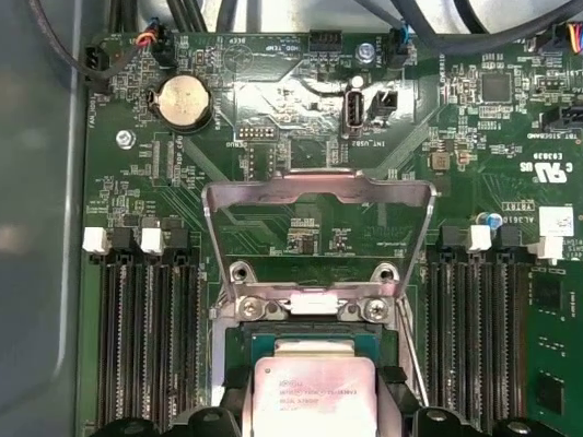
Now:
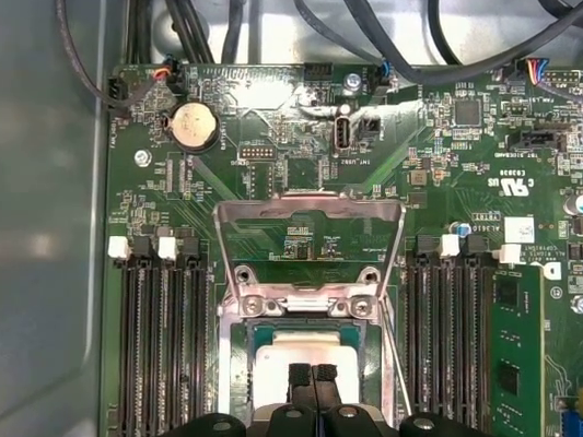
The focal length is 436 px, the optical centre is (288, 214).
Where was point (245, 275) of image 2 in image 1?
[242, 273]
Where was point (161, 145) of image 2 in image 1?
[147, 125]
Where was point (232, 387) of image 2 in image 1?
hidden
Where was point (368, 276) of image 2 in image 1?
[383, 274]
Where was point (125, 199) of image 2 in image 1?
[105, 186]
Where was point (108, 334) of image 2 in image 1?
[85, 341]
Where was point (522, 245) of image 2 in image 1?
[562, 238]
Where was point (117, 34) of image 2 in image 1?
[98, 0]
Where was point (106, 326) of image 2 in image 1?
[83, 331]
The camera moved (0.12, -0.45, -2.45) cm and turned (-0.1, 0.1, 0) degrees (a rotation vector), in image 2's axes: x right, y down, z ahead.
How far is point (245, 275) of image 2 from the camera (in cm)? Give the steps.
Match in image 1: (242, 273)
Lens distortion: small
With the camera's turn undone = (242, 273) rotated by (0.1, -0.1, 0) degrees = (241, 272)
Parallax in x = 241 - 245 = -4 px, too small to triangulate
Depth: about 19.1 cm
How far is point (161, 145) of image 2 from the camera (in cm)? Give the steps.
Match in image 1: (147, 125)
Lens distortion: small
With the camera's turn undone = (147, 125) rotated by (0.1, -0.1, 0) degrees = (146, 124)
Parallax in y = 124 - 145 = -21 px
Pixels from centre = 124 - 214 = -90 px
Depth = (focal length * move down - pixels from centre * move ahead) / parallax = (436 * (-0.45) - (-90) * (-2.45)) / (-21) = (-196.2 - 220.5) / (-21) = -416.7 / (-21) = 19.8 cm
